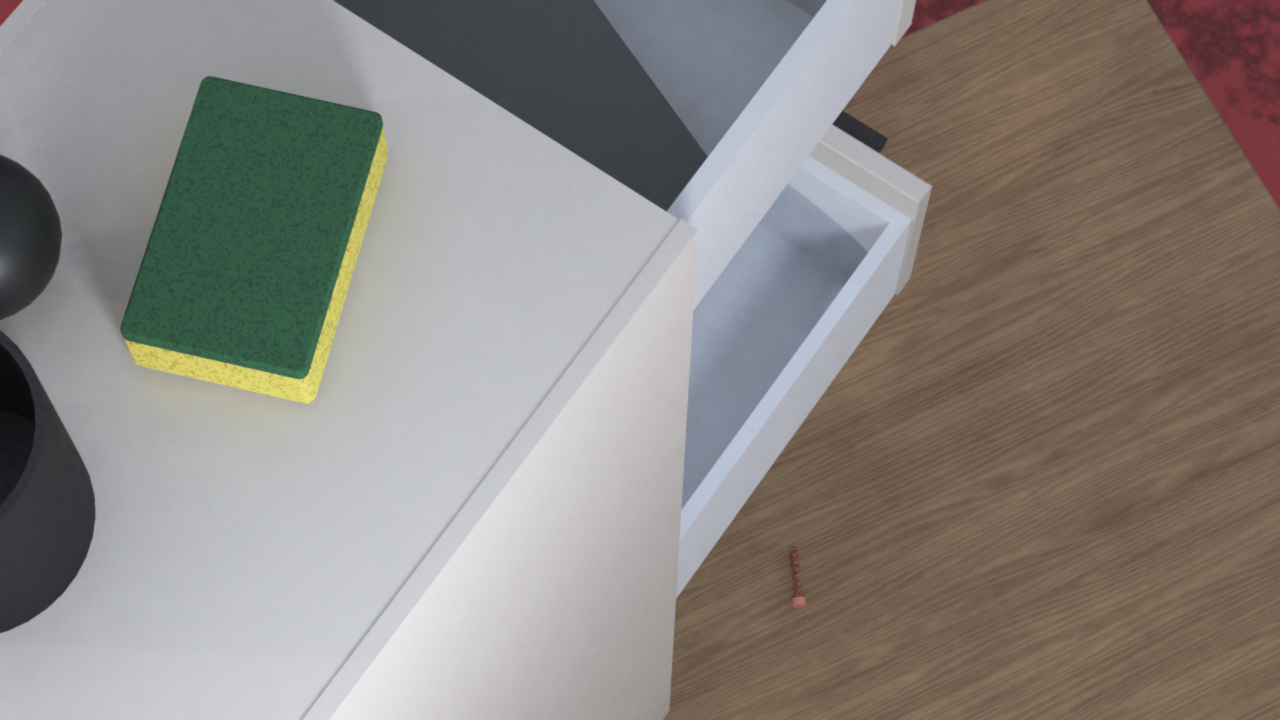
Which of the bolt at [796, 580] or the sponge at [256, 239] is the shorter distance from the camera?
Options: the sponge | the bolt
the sponge
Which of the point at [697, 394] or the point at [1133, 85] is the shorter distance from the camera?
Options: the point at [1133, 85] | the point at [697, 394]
the point at [697, 394]
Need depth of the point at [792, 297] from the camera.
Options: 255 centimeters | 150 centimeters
150 centimeters
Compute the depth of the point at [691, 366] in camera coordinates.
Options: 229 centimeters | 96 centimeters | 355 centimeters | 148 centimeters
148 centimeters
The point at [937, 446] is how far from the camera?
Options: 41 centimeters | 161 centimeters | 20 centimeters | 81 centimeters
161 centimeters
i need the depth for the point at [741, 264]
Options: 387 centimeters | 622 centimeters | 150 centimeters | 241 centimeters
150 centimeters
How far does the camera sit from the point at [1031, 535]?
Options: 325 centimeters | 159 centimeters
159 centimeters
